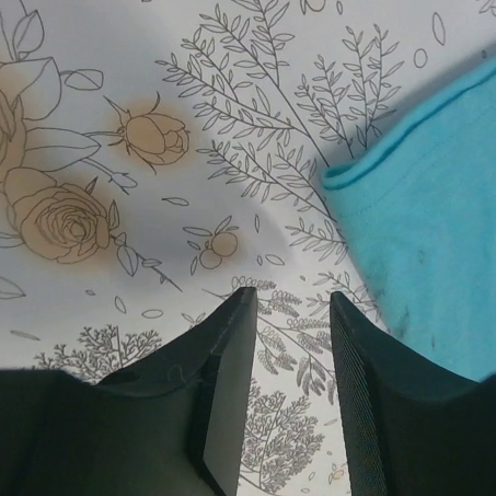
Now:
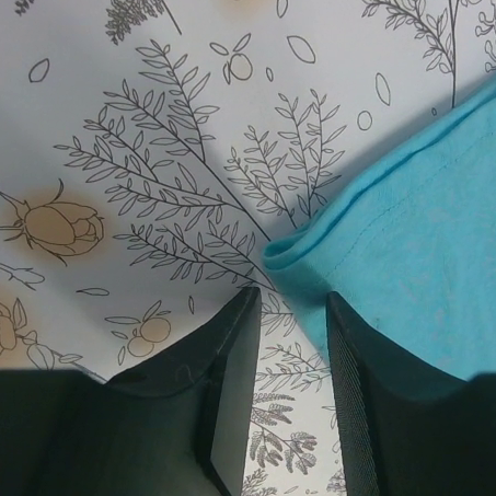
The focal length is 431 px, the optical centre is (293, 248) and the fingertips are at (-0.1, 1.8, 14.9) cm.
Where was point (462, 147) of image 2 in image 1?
out of view
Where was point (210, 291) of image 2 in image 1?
[274, 212]
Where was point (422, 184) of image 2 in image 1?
[469, 123]
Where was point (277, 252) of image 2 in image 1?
[334, 177]
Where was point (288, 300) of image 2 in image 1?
[341, 228]
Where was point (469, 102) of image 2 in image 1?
out of view
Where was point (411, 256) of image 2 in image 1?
[456, 194]
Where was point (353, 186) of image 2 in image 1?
[406, 119]
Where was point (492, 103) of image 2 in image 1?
out of view
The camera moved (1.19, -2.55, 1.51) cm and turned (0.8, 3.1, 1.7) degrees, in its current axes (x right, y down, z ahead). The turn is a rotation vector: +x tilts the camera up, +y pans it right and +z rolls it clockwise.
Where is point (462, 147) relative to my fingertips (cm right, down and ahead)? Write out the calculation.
In image 1: out of view, so can't triangulate
Estimated depth ≈ 15.4 cm
Right of the camera = (x - centre x) · depth / focal length = (462 - 293) · 15.4 / 431 = 6.0 cm
Down from the camera = (y - centre y) · depth / focal length = (147 - 248) · 15.4 / 431 = -3.6 cm
From the fingertips = (right, down, depth) - fingertips = (6.0, -3.6, 15.4) - (-0.1, 1.8, 14.9) = (6.1, -5.4, 0.5) cm
If I closed now, would that point be between the fingertips? no
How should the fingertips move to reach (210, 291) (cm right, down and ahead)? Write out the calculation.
In image 1: (274, 212)
Lens distortion: small
Corrected for the turn = (274, 212) rotated by (-0.8, -3.1, -1.7) degrees = (250, 219)
Disparity in y = 219 - 291 = -72 px
Pixels from centre = 219 - 248 = -29 px
Depth = (focal length · move down - pixels from centre · move ahead) / disparity = (431 · (-2.55) - (-29) · 1.51) / (-72) = (-1099.05 - (-43.79)) / (-72) = -1055.26 / (-72) = 14.7 cm
Right of the camera = (x - centre x) · depth / focal length = (210 - 293) · 14.7 / 431 = -2.8 cm
Down from the camera = (y - centre y) · depth / focal length = (291 - 248) · 14.7 / 431 = 1.5 cm
From the fingertips = (right, down, depth) - fingertips = (-2.8, 1.5, 14.7) - (-0.1, 1.8, 14.9) = (-2.7, -0.3, -0.2) cm
If I closed now, would that point be between the fingertips? maybe
